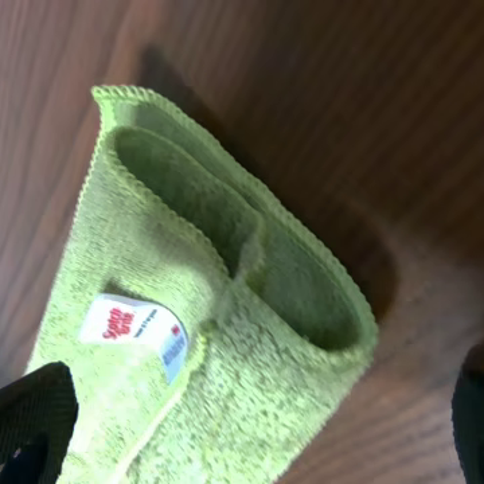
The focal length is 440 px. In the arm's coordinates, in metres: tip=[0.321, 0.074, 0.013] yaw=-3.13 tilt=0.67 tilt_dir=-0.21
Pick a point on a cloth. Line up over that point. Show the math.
Cloth: at (190, 242)
Going straight down, the gripper lands at: (263, 398)
Gap right in the picture ≈ -0.024 m
Gap up in the picture ≈ 0.031 m
Picture right, in the arm's axes = (cos(yaw), sin(yaw)) = (cos(-3.13), sin(-3.13)) = (-1.000, -0.012)
Picture up, in the arm's axes = (-sin(yaw), cos(yaw)) = (0.012, -1.000)
Move = gap right × picture right + gap up × picture up = -0.024 × (-1.000, -0.012) + 0.031 × (0.012, -1.000) = (0.024, -0.031) m
Target = tip + move = (0.321, 0.074) + (0.024, -0.031) = (0.345, 0.043) m
Length of the move = √(0.024² + (-0.031)²) = 0.039 m
Lined up before moving (within 0.02 m)? 0.039 ≥ 0.02, so no
